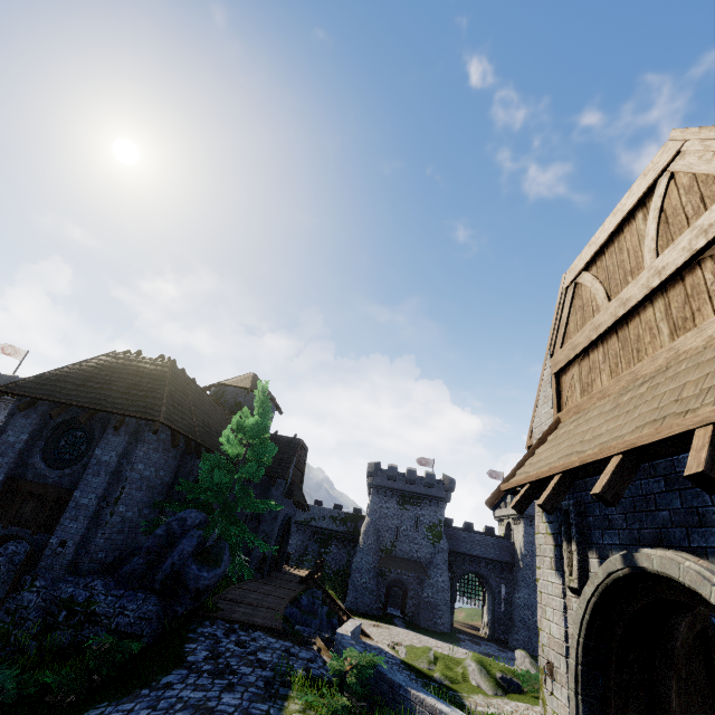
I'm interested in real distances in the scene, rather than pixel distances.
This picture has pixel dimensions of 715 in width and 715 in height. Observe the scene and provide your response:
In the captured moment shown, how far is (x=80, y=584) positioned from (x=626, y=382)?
51.5 feet

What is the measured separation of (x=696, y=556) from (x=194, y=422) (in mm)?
17454

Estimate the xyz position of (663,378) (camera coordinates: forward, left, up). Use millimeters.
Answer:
(4078, -3486, -236)

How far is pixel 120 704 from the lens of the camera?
7625 millimetres

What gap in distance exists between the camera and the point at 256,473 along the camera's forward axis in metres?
15.5

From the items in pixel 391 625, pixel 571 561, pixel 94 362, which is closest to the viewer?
pixel 571 561

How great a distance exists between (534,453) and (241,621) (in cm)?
1197

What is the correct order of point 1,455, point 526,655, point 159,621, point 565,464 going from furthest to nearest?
1. point 526,655
2. point 1,455
3. point 159,621
4. point 565,464

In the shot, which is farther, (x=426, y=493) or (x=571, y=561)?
(x=426, y=493)

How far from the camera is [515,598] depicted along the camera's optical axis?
141 feet

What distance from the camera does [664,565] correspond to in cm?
358

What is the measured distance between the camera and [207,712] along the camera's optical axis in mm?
7047

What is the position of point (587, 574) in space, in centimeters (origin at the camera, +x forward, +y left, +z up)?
(514, -330, -312)

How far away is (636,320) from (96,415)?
17.3 m

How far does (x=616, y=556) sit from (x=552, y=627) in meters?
2.45

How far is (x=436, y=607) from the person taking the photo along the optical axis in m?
41.6

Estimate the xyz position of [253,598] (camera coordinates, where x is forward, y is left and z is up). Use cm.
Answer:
(1638, 478, -1103)

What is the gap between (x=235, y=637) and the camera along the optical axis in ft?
36.5

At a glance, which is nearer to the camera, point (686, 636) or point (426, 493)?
point (686, 636)

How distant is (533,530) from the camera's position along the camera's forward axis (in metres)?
45.7

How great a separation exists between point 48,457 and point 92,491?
2712 millimetres

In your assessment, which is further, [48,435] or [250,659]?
[48,435]

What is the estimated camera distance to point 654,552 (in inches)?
149
